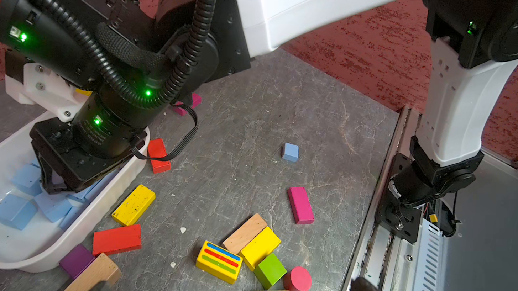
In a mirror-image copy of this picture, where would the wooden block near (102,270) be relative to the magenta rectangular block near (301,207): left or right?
Right

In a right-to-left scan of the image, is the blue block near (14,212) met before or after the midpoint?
After

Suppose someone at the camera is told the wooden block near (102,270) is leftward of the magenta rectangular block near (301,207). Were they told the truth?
Yes

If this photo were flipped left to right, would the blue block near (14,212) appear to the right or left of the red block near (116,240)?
Right

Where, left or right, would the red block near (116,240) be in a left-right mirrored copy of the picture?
Right

